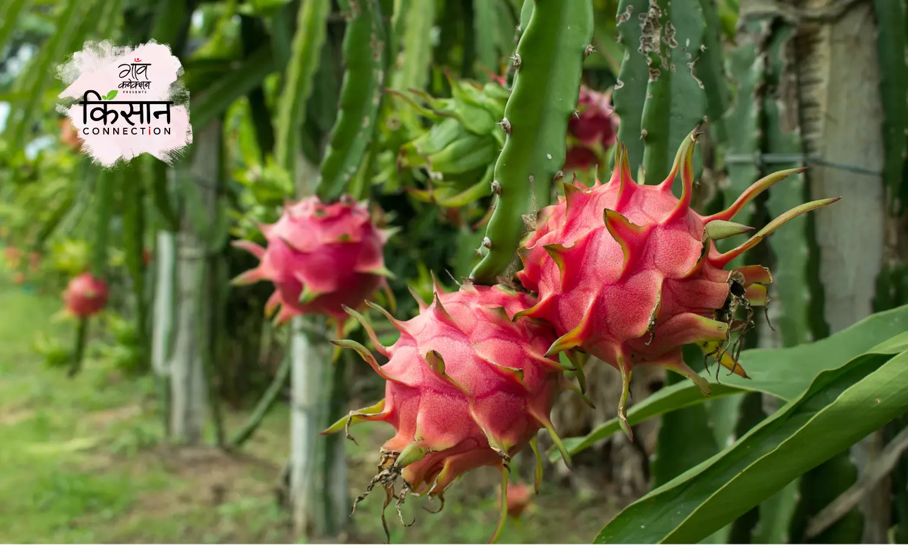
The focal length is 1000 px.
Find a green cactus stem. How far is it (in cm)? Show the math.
Location: (786, 200)
Edge pixels: (778, 28), (795, 344)
Size in the image = sqrt((795 - 778)**2 + (344 - 28)**2) = 316 px
True size ~ 26.1 cm
Depth = focal length * true size / size in the image = 1000 * 26.1 / 316 = 82.6 cm
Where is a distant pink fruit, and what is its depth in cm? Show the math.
Location: (319, 259)
Edge pixels: (235, 283), (388, 235)
Size in the image = sqrt((388 - 235)**2 + (283 - 235)**2) = 160 px
True size ~ 13.0 cm
Depth = focal length * true size / size in the image = 1000 * 13.0 / 160 = 81.2 cm
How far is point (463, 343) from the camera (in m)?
0.559
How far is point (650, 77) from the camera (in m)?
0.628
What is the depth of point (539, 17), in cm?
60.9
